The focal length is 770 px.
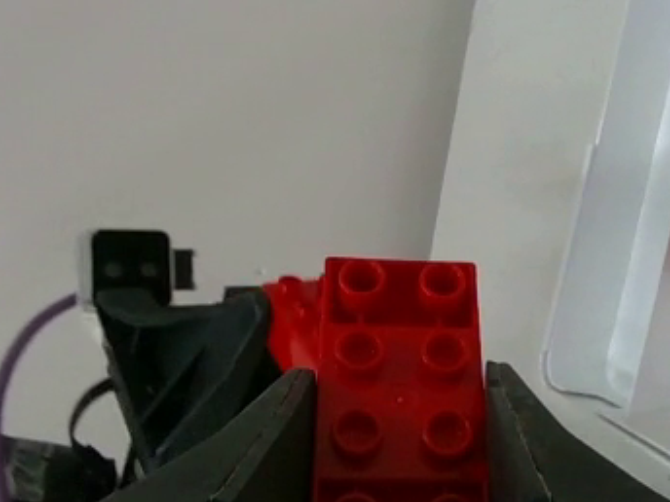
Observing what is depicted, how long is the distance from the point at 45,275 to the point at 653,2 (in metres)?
0.634

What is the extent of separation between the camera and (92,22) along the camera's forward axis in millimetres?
816

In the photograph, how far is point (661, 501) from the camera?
76mm

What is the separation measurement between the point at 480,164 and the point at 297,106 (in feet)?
0.805

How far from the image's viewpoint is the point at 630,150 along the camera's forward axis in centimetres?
40.2

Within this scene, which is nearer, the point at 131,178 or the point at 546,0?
the point at 546,0

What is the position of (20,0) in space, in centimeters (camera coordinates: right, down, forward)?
(-30.5, -24.5, 80.4)

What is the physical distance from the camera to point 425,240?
883 millimetres

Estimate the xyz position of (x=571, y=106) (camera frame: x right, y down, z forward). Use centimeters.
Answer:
(16.7, -10.3, 53.2)

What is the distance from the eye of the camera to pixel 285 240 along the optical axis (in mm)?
853

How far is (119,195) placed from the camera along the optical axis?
0.821 metres

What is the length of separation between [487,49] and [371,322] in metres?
0.641

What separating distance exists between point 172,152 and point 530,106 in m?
0.393

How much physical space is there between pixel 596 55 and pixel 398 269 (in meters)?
0.412

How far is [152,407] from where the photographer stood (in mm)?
313

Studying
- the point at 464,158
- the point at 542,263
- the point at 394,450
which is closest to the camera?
the point at 394,450

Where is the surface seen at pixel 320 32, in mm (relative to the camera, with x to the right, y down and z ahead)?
(-14, -239, 859)

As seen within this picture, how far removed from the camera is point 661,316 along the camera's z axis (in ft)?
1.076

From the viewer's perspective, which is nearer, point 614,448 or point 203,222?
point 614,448

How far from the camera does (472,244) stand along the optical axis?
68.3cm

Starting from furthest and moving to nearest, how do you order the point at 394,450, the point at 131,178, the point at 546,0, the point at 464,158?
the point at 131,178
the point at 464,158
the point at 546,0
the point at 394,450

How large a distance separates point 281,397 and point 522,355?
439 millimetres

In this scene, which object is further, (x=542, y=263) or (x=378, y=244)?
(x=378, y=244)
